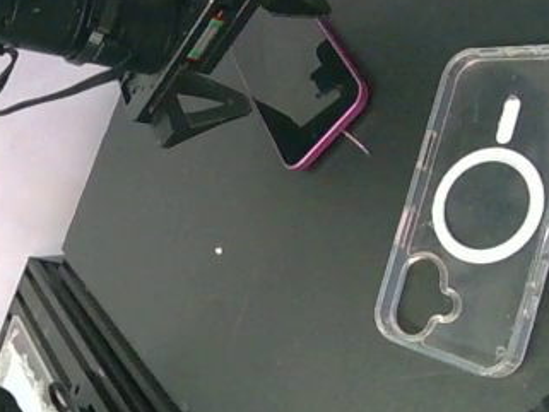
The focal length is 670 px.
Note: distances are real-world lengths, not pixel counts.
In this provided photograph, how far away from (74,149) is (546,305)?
1.798 ft

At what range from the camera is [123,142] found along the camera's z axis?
62.9 cm

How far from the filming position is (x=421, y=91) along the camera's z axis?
1.240ft

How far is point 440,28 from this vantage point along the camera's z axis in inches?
14.93

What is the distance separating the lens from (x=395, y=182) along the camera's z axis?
378mm

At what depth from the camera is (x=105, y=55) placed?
0.349m

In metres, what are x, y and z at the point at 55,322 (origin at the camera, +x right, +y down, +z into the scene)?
(-0.212, 0.113, 0.630)

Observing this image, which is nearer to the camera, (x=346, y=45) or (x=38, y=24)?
(x=38, y=24)

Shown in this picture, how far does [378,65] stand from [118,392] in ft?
1.041

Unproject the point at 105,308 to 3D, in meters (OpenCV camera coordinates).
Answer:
(-0.152, 0.092, 0.587)

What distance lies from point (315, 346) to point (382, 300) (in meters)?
0.053

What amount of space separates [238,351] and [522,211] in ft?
0.669

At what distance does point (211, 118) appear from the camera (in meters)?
0.433

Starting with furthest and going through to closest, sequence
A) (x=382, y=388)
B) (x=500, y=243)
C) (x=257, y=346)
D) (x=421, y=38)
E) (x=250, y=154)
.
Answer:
(x=250, y=154)
(x=257, y=346)
(x=421, y=38)
(x=382, y=388)
(x=500, y=243)

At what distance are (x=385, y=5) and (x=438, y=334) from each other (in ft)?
0.652

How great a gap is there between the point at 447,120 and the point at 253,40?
0.199 metres

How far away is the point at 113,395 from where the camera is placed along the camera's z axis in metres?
0.525

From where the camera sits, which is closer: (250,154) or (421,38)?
(421,38)

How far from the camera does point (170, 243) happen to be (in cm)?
52.9

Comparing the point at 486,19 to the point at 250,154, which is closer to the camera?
the point at 486,19

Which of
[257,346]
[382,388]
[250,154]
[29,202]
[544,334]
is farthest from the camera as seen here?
[29,202]

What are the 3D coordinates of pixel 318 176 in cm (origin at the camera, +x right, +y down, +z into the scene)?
(2.6, -1.8, 42.2)

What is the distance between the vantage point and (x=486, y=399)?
1.019 ft
